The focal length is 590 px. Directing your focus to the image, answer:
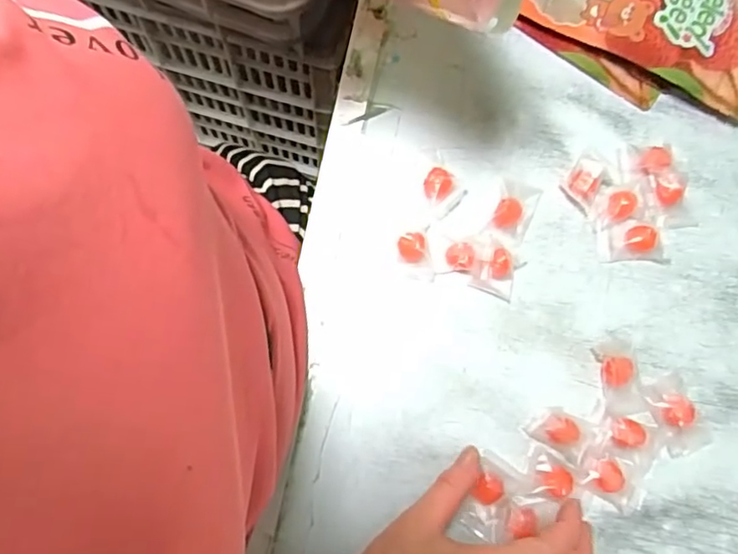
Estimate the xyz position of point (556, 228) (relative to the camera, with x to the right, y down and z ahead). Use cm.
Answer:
(14.3, -3.7, 45.3)

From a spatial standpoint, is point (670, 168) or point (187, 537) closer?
point (187, 537)

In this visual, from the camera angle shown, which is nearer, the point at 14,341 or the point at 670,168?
the point at 14,341

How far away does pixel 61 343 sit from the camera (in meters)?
0.186

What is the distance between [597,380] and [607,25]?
27.9cm

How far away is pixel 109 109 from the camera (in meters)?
0.224

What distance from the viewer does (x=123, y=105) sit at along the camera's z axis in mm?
230

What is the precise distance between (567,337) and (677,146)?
0.179 metres

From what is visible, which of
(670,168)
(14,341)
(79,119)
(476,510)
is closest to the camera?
(14,341)

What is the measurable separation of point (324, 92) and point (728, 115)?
50.8 cm

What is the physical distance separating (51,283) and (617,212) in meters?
0.390

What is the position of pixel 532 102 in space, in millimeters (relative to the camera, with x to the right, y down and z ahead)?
(131, -140, 474)

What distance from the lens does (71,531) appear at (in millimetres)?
180

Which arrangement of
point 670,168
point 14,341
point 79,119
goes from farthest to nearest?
point 670,168 > point 79,119 > point 14,341

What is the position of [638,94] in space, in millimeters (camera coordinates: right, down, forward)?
(216, -146, 475)

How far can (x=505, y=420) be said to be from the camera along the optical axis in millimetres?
421

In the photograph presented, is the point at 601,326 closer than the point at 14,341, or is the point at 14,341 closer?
the point at 14,341

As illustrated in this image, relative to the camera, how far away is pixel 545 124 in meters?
0.470

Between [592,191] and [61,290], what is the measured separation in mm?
378

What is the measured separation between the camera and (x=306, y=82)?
805mm

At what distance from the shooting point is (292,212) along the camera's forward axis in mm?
522

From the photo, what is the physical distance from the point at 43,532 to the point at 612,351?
1.236 feet

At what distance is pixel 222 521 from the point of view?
23.0 centimetres
